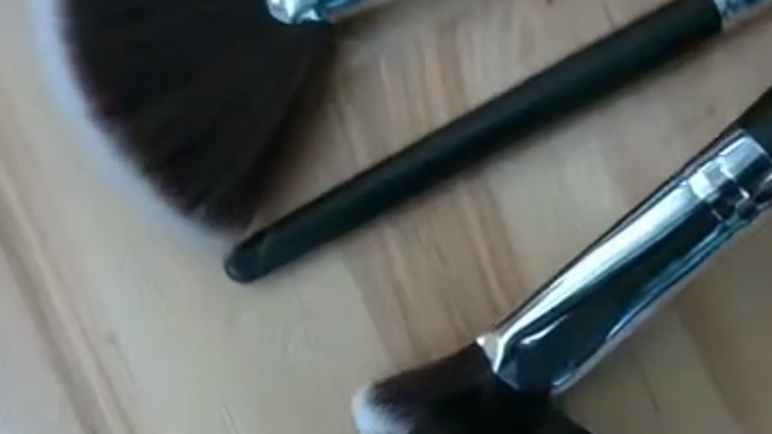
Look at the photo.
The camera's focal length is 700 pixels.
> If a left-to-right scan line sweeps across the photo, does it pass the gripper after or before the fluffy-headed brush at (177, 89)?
After
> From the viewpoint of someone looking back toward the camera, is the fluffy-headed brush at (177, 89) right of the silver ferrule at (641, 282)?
Yes
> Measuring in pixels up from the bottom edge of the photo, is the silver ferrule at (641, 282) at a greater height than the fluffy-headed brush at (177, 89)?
No
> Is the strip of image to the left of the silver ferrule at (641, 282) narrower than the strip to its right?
No
